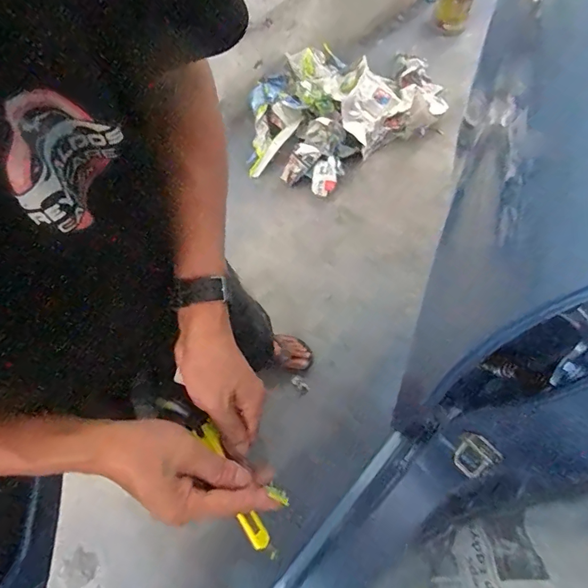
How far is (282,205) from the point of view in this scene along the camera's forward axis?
1.538 m

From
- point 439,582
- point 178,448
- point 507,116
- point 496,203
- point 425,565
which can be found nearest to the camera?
point 178,448

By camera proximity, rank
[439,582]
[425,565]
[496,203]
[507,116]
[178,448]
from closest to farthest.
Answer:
[178,448] < [439,582] < [425,565] < [507,116] < [496,203]

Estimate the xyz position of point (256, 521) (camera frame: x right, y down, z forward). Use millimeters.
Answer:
(-32, 197, 365)

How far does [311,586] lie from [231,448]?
0.466m

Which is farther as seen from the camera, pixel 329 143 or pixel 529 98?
pixel 329 143

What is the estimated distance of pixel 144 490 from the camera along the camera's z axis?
12.80 inches

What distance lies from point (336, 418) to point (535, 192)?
36.49 inches

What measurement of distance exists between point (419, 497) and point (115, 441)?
470 mm

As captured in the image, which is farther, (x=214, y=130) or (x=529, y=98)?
(x=529, y=98)

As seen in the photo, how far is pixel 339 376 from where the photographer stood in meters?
1.209

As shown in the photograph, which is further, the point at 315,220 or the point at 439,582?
the point at 315,220

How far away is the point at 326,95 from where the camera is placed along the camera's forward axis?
5.029 feet

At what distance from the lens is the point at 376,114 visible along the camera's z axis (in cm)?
164.8

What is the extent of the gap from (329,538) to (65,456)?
0.555 meters

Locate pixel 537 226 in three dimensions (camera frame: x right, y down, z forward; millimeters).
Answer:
(776, -215, 1345)

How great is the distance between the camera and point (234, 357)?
14.61 inches

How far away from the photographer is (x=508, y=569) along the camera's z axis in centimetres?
37.8

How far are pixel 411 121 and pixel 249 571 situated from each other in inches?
61.73

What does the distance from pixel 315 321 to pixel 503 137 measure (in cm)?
81.5

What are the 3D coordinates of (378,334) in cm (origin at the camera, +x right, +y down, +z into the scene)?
(27.0, 13.0, 134.2)

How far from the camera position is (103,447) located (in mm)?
328

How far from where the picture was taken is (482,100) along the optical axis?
1.327m
